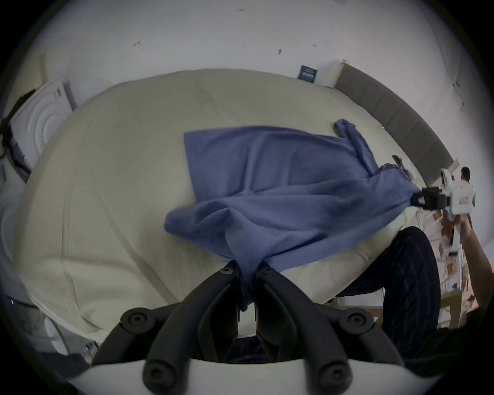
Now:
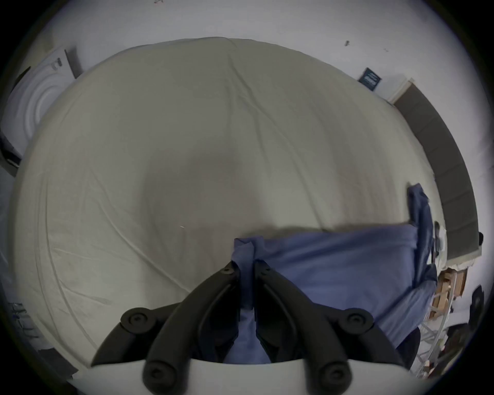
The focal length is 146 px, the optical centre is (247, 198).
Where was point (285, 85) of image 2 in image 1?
[229, 90]
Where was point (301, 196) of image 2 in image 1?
[235, 120]
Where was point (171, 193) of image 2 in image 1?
[182, 125]
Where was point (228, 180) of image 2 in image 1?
[204, 119]
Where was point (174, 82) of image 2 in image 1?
[172, 97]
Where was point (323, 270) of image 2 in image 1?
[249, 137]
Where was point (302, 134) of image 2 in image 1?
[236, 105]
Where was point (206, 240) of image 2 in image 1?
[197, 132]
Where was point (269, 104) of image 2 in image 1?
[220, 98]
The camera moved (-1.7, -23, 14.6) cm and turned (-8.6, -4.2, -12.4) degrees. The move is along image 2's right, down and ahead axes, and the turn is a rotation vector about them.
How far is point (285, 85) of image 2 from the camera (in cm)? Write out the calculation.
In image 1: (229, 90)
Lens distortion: too large to triangulate
Estimated depth ≈ 21.7 cm
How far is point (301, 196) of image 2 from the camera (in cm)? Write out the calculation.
In image 1: (235, 120)
Lens distortion: too large to triangulate
Estimated depth ≈ 14.2 cm
